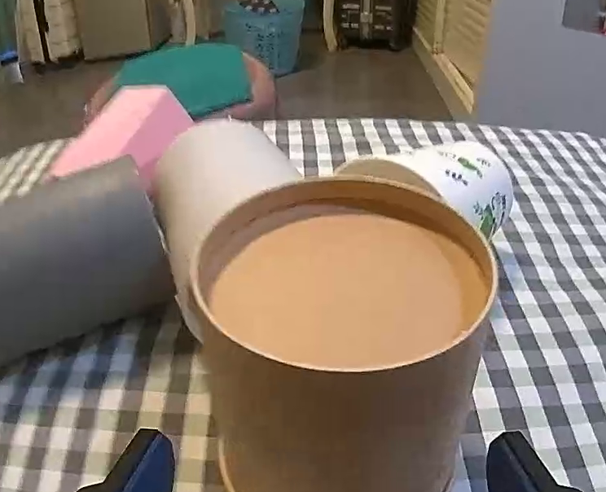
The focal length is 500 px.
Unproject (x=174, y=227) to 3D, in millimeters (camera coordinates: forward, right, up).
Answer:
(195, -51, 8)

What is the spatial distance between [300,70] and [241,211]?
207.5 cm

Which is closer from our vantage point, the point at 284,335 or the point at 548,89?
the point at 284,335

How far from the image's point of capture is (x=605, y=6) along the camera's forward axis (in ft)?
3.61

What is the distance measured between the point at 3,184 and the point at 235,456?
333mm

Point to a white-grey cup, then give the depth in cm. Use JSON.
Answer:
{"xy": [217, 189], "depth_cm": 18.8}

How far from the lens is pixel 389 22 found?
2.21 meters

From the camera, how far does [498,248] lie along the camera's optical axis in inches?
10.19

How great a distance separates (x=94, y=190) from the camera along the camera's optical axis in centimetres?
19.4

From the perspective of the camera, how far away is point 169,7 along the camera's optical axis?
8.280 feet

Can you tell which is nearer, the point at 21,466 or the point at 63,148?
the point at 21,466

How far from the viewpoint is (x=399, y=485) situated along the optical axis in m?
0.12

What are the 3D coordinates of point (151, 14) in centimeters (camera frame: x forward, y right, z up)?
(237.3, -79.9, 123.8)

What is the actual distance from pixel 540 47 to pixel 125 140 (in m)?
1.26

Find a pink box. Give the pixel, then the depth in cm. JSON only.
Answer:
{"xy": [126, 136], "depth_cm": 27.2}

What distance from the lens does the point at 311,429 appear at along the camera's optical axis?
0.333ft

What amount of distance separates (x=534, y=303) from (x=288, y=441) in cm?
16.6

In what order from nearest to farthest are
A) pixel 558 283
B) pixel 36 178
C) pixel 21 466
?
pixel 21 466 → pixel 558 283 → pixel 36 178

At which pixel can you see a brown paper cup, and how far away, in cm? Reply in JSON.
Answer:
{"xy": [344, 367], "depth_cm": 9.2}

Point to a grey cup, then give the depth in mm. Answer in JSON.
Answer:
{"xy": [54, 269], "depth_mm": 185}

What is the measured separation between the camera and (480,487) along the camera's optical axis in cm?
15.1
